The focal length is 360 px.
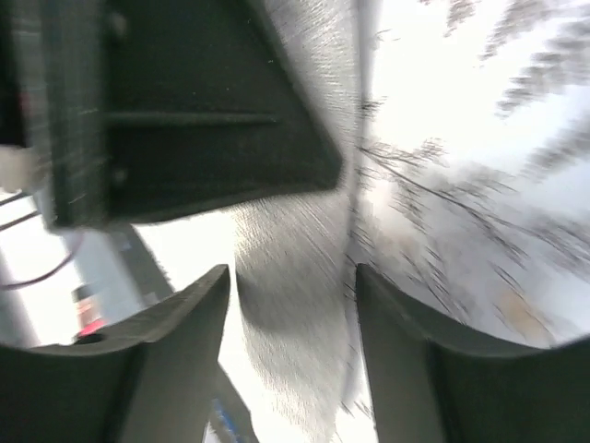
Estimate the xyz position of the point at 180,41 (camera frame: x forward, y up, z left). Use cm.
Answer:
(7.8, 4.0, 2.5)

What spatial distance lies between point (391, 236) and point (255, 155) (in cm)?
6.5

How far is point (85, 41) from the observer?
0.06 metres

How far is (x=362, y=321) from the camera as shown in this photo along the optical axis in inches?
5.17

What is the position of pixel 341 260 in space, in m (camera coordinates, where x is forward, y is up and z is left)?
(0.156, -0.015, -0.020)

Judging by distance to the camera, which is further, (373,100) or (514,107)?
(373,100)

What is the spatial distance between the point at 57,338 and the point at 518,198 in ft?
8.06

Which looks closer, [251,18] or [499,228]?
[251,18]

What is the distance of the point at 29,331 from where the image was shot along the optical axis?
1992mm

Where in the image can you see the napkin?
(290, 268)

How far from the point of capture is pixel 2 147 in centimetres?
6.5

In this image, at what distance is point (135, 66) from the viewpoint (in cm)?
7.4

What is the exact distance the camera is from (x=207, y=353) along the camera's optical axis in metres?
0.11

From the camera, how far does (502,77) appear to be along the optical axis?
3.75 inches

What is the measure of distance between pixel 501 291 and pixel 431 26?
3.26 inches

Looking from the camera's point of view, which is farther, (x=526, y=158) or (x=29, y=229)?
(x=29, y=229)

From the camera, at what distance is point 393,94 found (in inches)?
4.70

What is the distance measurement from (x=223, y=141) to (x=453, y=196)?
73mm
